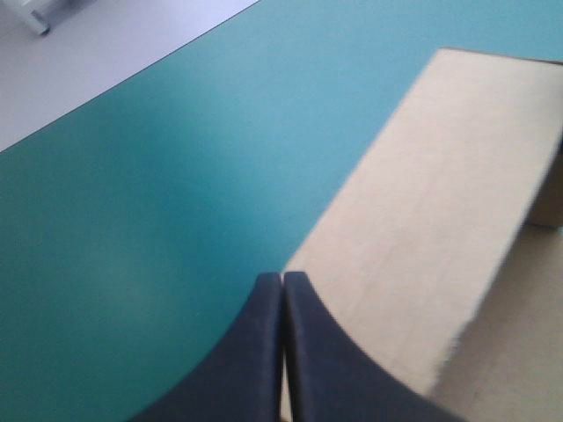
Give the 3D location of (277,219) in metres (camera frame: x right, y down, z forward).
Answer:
(-0.001, 0.034, 0.494)

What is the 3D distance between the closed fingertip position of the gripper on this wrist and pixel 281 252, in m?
0.358

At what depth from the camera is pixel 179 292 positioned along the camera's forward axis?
48.8cm

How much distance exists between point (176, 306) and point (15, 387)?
20.5cm

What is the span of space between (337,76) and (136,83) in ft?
0.979

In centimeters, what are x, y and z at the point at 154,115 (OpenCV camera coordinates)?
(-17.2, -10.3, 60.8)

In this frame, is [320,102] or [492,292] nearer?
[492,292]

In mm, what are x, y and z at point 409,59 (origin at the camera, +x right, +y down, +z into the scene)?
(160, -159, 533)

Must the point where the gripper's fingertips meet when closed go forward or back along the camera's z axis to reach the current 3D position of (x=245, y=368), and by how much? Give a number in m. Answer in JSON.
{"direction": "back", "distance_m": 0.047}

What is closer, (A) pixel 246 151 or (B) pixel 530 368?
(B) pixel 530 368

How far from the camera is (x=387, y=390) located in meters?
0.065

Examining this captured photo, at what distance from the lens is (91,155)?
1.992 feet

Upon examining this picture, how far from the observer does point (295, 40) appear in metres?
0.596

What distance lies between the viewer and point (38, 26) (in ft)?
5.176

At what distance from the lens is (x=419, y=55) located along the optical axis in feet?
1.743

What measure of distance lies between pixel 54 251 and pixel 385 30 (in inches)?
19.95

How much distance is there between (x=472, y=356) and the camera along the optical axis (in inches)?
14.57

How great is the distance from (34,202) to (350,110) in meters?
0.439

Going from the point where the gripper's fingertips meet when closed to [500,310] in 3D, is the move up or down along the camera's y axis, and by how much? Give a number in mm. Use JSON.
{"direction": "down", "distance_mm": 73}

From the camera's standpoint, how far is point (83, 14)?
1.553 metres

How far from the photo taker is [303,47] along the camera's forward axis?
586 mm

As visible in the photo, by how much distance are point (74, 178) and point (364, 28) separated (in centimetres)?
43.8

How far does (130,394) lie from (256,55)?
44.2 cm

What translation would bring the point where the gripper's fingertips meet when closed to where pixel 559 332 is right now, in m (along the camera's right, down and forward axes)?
(0.230, 0.087, 0.243)

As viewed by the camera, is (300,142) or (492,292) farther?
(300,142)
